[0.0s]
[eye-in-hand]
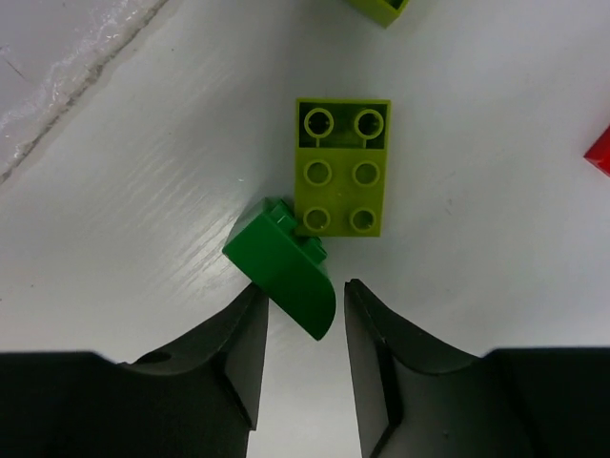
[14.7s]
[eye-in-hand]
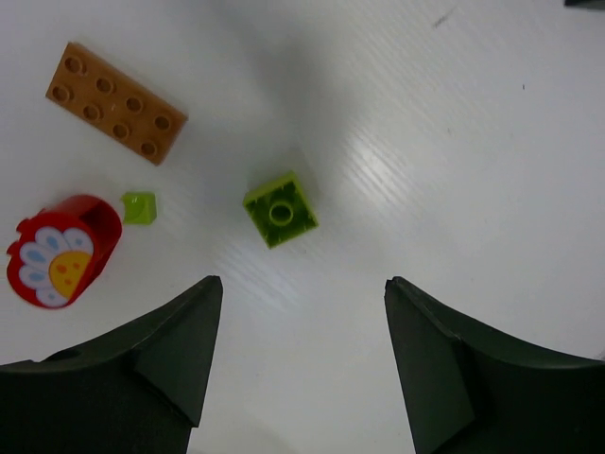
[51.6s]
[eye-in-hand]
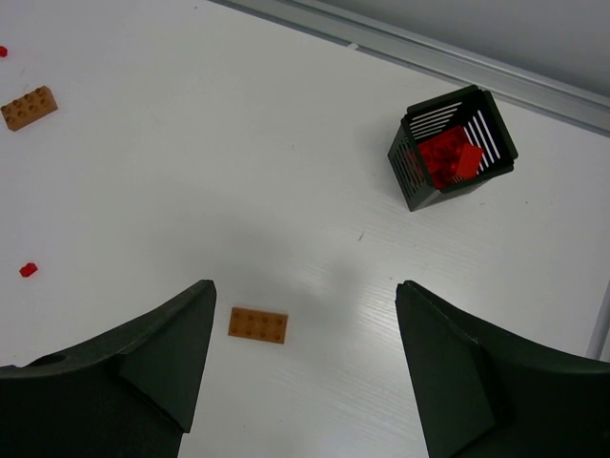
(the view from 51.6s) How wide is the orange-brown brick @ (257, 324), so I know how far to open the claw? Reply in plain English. Something like 33 millimeters.
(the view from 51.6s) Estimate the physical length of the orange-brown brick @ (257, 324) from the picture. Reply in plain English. I make the orange-brown brick @ (257, 324) about 65 millimeters.
